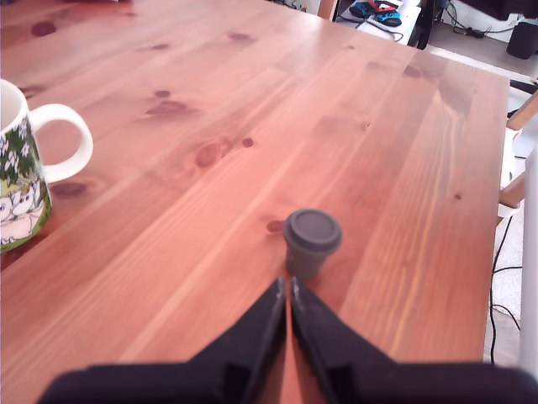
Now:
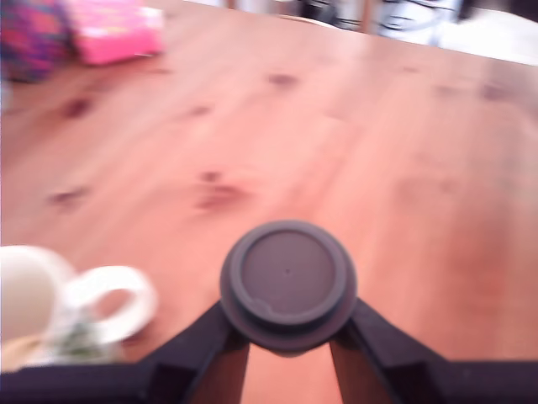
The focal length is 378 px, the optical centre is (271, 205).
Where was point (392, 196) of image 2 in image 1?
[318, 127]
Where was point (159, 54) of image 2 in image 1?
[129, 1]
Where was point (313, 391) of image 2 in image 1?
[226, 240]
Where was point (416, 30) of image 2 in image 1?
hidden
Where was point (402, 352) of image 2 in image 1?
on the gripper
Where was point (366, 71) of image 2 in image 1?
[314, 42]
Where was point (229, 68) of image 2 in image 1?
[194, 22]
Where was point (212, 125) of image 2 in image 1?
[170, 59]
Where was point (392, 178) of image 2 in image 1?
[320, 116]
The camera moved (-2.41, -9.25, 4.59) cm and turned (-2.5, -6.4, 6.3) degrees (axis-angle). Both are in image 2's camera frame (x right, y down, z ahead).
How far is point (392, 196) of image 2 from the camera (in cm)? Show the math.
Same point in image 1: (318, 127)
Lens distortion: small
Corrected for the turn = (318, 127) rotated by (2.5, 6.4, -6.3) degrees = (352, 101)
Shift in y = 101 - 196 = -95 px
Pixels from centre = 101 - 205 = -104 px
Depth = (focal length * move down - pixels from centre * move ahead) / shift = (378 * (-9.25) - (-104) * 4.59) / (-95) = (-3496.5 - (-477.36)) / (-95) = -3019.14 / (-95) = 31.8 cm
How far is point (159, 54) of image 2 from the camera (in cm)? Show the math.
Same point in image 1: (129, 1)
Lens distortion: small
Corrected for the turn = (129, 1) rotated by (2.5, 6.4, -6.3) degrees = (151, 2)
Shift in y = 2 - 54 = -52 px
Pixels from centre = 2 - 205 = -203 px
Depth = (focal length * move down - pixels from centre * move ahead) / shift = (378 * (-9.25) - (-203) * 4.59) / (-52) = (-3496.5 - (-931.77)) / (-52) = -2564.73 / (-52) = 49.3 cm
